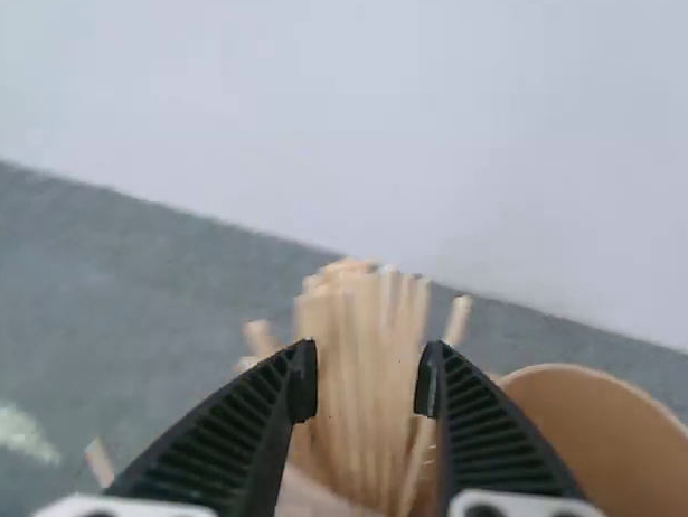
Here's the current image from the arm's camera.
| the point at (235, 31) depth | 0.389 metres |
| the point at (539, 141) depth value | 0.389 metres |
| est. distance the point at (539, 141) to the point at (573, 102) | 0.036 metres |
